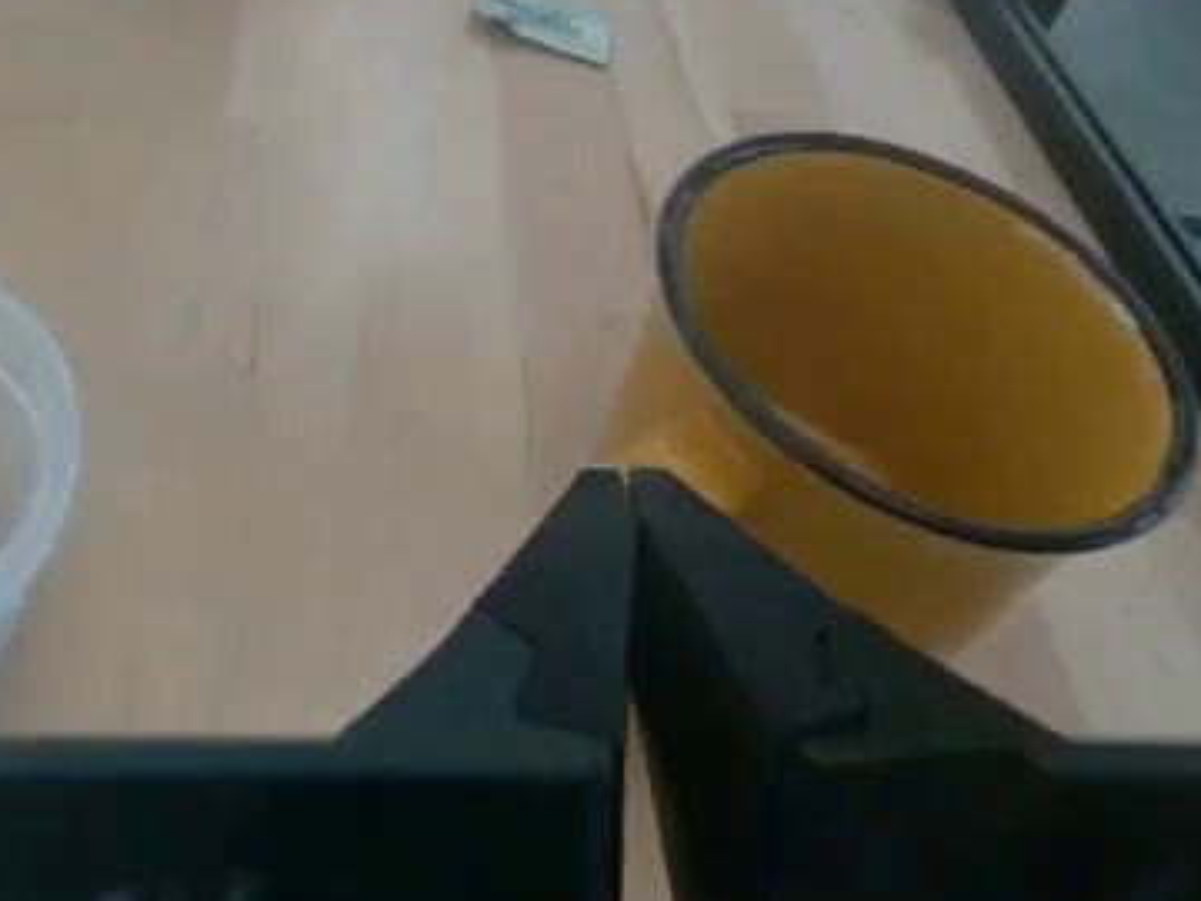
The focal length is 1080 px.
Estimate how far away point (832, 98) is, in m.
0.450
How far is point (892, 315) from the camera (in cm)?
26.8
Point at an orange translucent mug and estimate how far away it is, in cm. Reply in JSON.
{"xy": [905, 388], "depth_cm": 27.6}
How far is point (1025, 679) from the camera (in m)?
0.278
